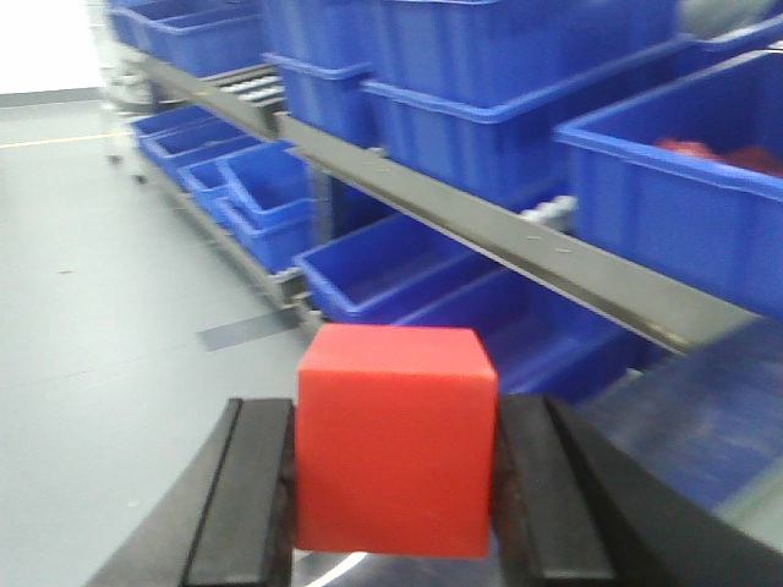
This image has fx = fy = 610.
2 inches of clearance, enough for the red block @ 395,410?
yes
